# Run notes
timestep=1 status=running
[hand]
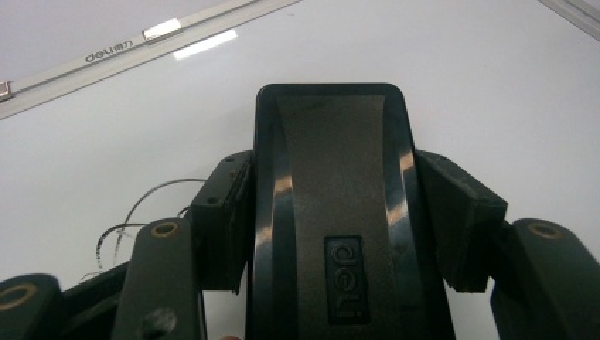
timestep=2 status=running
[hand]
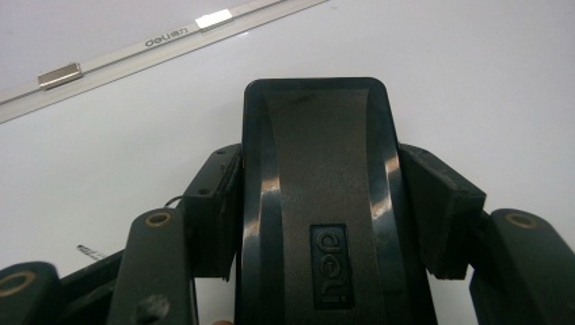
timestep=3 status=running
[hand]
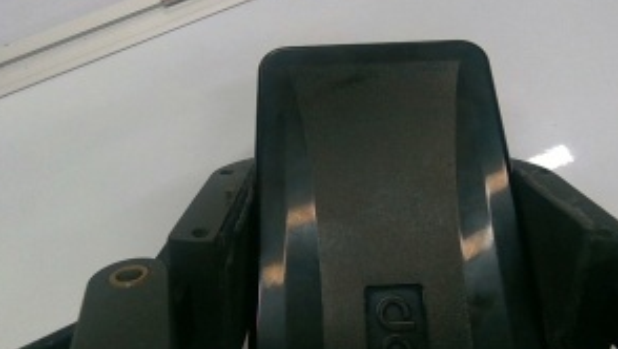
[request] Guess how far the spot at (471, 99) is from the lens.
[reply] 9 cm
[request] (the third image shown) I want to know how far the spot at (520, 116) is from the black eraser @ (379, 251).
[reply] 7 cm
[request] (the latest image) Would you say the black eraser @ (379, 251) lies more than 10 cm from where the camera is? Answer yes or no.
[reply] No
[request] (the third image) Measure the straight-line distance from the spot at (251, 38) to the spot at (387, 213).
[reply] 8 cm
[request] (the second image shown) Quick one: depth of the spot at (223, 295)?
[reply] 10 cm
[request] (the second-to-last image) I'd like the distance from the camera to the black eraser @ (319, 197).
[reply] 8 cm
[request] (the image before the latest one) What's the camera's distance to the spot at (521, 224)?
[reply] 6 cm
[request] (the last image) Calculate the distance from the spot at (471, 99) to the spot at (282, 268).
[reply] 5 cm
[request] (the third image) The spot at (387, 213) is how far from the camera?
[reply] 8 cm
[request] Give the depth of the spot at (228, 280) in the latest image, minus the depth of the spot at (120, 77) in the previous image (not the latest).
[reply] -7 cm
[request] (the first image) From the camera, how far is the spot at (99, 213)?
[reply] 12 cm
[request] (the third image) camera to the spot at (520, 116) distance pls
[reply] 12 cm
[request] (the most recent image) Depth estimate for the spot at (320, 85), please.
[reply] 9 cm
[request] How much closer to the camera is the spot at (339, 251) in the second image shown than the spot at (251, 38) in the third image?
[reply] 7 cm
